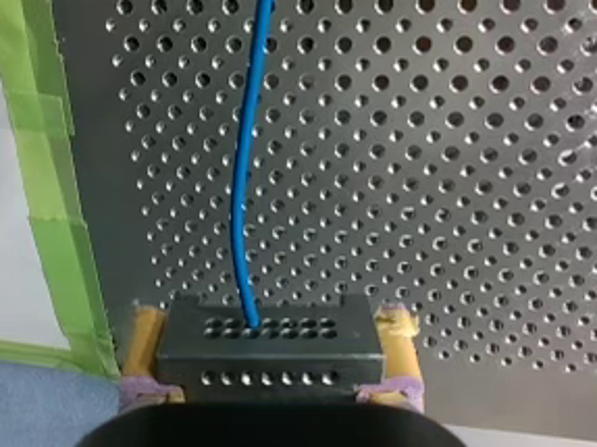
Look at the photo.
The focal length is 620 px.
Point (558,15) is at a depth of 12 in.
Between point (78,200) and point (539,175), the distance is 11 in.
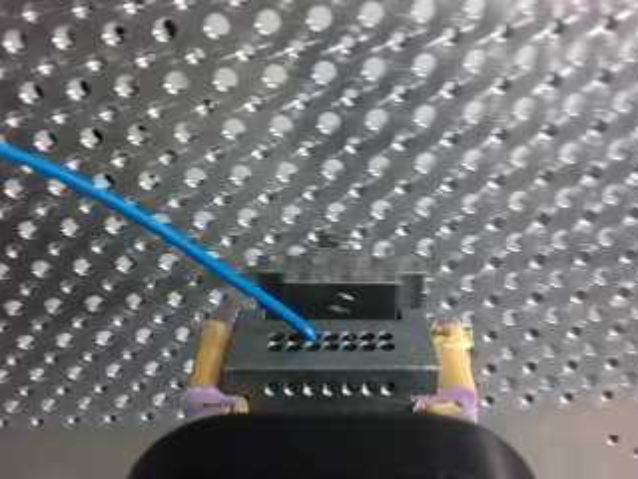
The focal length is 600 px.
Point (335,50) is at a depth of 9 in.
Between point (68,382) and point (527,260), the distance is 9 in.
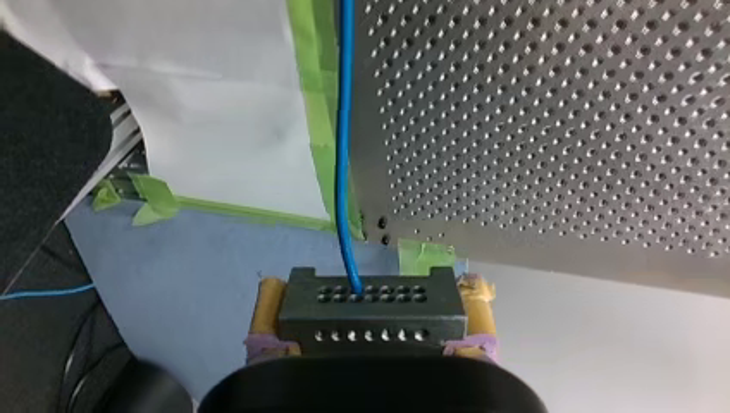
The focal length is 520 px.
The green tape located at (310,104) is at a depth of 20 in.
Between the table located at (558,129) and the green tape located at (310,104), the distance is 9 in.
